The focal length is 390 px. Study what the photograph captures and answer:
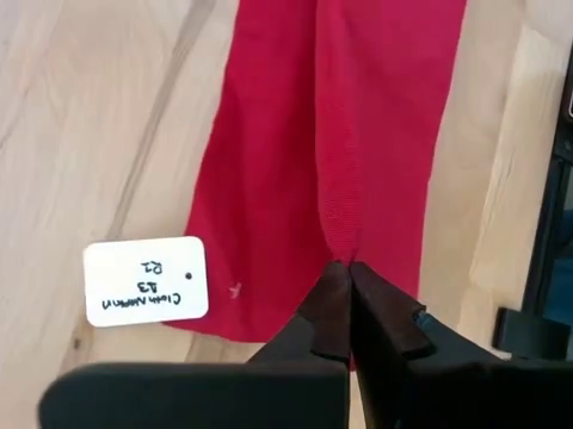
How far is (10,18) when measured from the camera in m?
0.17

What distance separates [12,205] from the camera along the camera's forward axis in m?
0.17

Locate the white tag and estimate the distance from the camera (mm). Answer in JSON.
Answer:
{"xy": [145, 280], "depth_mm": 171}

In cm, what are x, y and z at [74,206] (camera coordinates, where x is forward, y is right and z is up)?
(17.5, -9.3, 0.3)

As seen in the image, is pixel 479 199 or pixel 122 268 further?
pixel 479 199

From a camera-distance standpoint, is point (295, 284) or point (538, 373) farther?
point (295, 284)

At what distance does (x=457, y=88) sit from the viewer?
23.9 centimetres

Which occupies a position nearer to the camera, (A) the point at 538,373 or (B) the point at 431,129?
(A) the point at 538,373

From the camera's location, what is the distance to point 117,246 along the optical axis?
17.2 centimetres

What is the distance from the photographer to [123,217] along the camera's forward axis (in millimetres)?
181

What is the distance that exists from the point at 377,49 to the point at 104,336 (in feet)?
0.66

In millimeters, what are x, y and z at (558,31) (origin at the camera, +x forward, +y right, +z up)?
(268, 197, 133)

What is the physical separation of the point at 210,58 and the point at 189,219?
0.266 feet

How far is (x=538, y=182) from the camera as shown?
0.838ft

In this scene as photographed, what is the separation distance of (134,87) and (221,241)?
3.24 inches

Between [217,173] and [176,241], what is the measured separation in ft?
0.12

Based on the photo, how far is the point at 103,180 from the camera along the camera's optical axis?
0.587 ft

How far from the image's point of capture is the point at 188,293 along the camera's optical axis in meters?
0.17
